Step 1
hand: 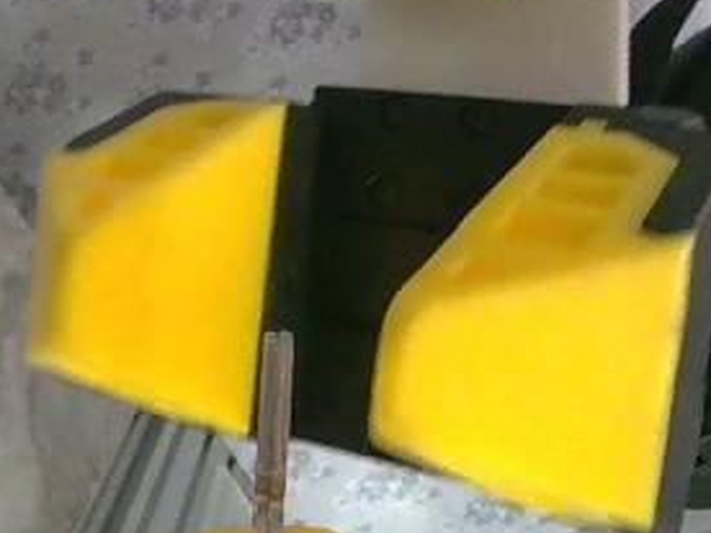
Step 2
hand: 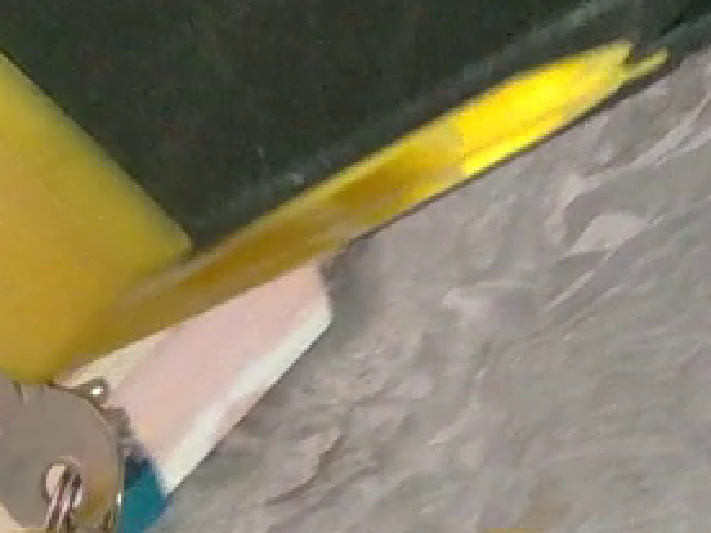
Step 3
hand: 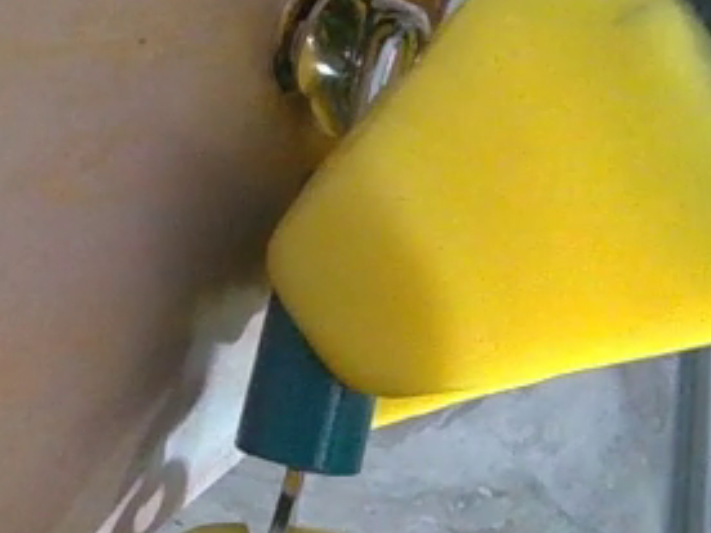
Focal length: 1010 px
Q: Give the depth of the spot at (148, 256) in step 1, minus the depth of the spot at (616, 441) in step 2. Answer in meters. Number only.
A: -0.243
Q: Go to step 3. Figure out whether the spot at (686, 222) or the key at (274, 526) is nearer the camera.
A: spot at (686, 222)
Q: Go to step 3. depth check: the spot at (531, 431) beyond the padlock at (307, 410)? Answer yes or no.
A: yes
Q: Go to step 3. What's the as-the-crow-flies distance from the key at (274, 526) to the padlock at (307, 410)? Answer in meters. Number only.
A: 0.015
